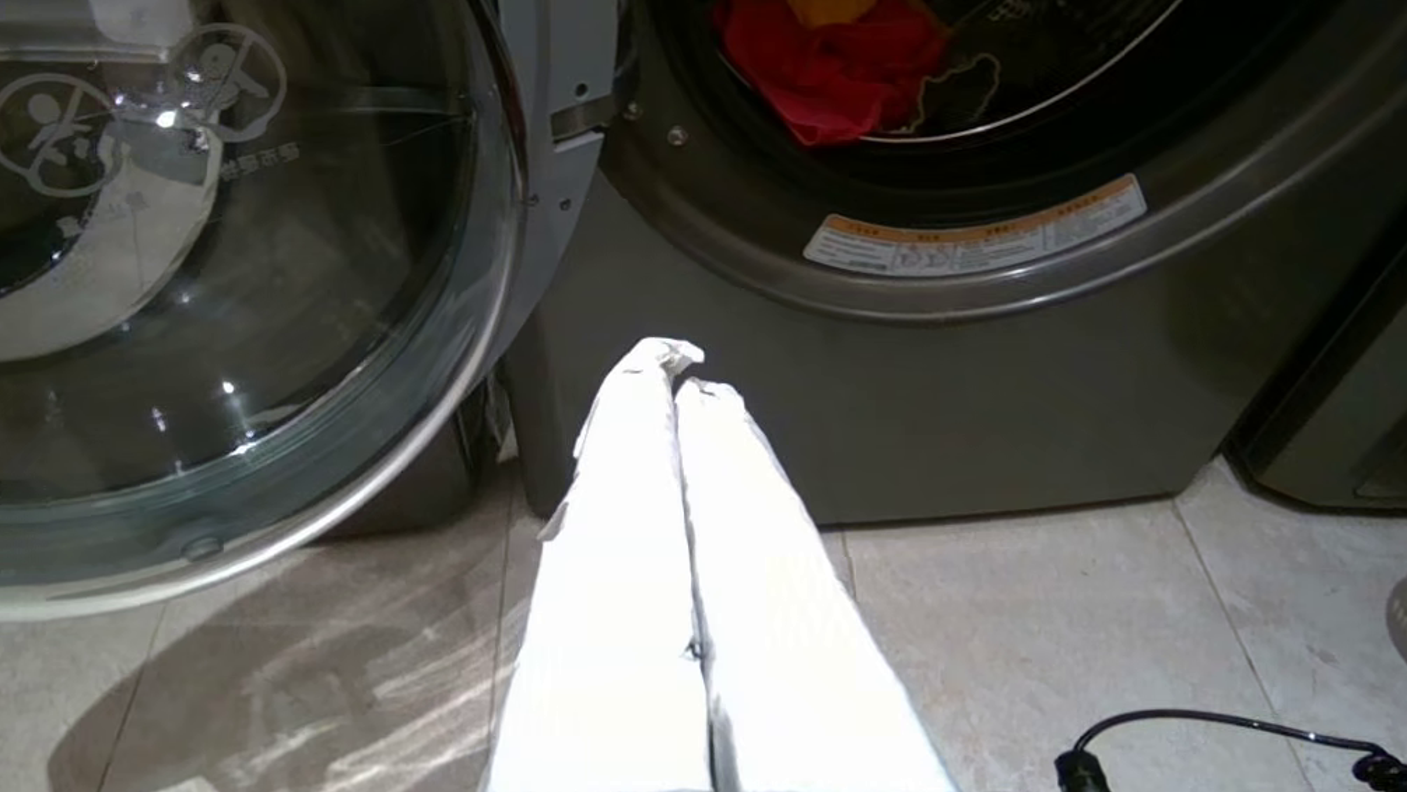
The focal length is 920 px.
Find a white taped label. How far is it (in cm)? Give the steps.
Pixel: (858, 246)
Edge pixels: (805, 256), (1144, 211)
Apparent size = √((1144 − 805)² + (256 − 211)²) = 342 px
True size ≈ 23.5 cm
Distance = focal length × true size / apparent size = 920 × 23.5 / 342 = 63.2 cm
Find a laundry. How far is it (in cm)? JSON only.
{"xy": [839, 74], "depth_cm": 71.9}
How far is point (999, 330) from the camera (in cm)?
68.4
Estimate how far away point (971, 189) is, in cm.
64.6
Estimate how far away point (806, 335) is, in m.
0.682
